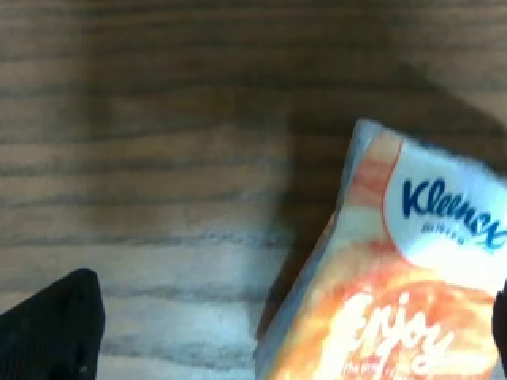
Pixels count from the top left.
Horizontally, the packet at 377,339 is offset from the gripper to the right.
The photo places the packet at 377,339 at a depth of four inches.
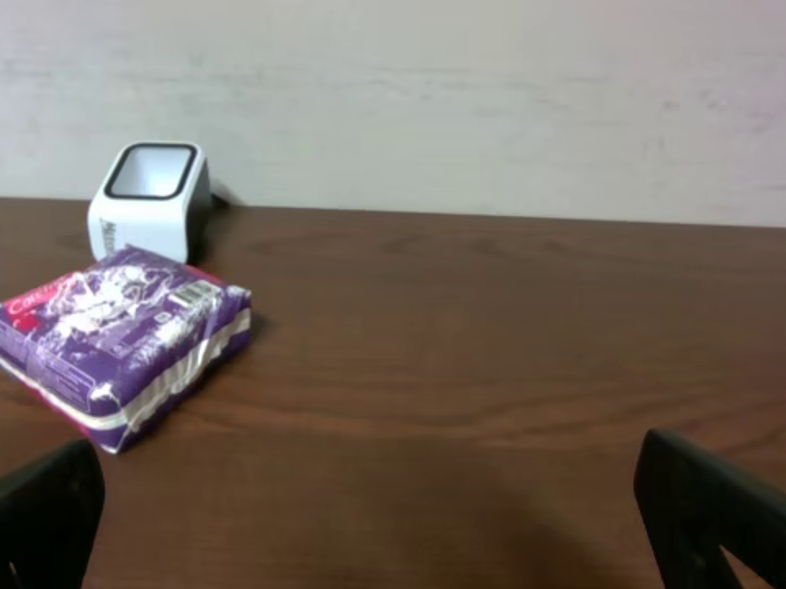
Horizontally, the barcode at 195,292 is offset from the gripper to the left.
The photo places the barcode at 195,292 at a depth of fourteen inches.
